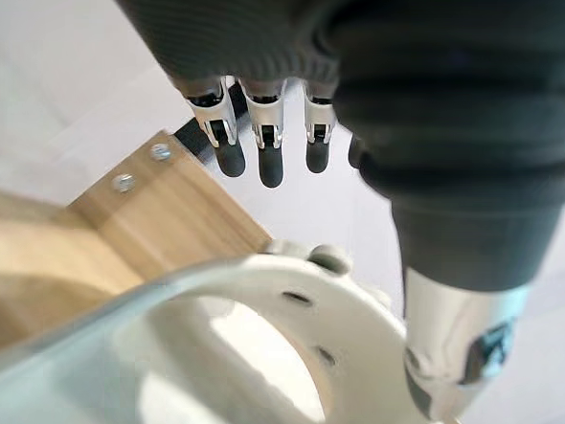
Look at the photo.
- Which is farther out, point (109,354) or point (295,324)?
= point (295,324)
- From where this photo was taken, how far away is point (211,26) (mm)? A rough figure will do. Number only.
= 55
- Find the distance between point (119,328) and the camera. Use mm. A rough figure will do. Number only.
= 106
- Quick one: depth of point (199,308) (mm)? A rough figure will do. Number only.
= 153
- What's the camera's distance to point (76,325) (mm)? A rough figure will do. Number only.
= 92
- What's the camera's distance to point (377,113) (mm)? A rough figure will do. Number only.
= 50
